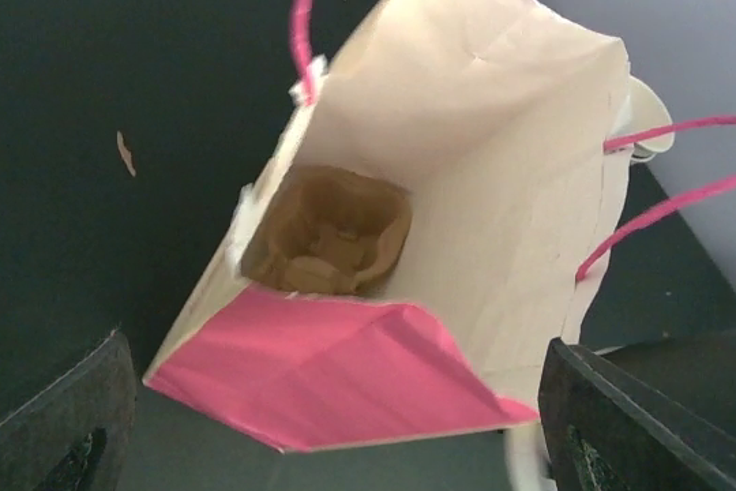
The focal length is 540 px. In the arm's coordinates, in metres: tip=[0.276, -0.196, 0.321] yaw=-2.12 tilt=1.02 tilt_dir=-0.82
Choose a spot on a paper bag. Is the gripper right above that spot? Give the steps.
Paper bag: at (468, 97)
Going straight down, the gripper lands at: (149, 456)
Error right in the image: about 0.133 m
Error up in the image: about 0.189 m
Image right, in the arm's axes = (cos(yaw), sin(yaw)) = (cos(-2.12), sin(-2.12)) = (-0.522, -0.853)
Image up, in the arm's axes = (-sin(yaw), cos(yaw)) = (0.853, -0.522)
Move = error right * image right + error up * image up = 0.133 * (-0.522, -0.853) + 0.189 * (0.853, -0.522) = (0.092, -0.212) m
Goal = tip + move = (0.276, -0.196) + (0.092, -0.212) = (0.368, -0.408) m
Distance to move = sqrt(0.092^2 + (-0.212)^2) = 0.231 m
Lined up (within 0.02 m)? 0.231 >= 0.02, so no
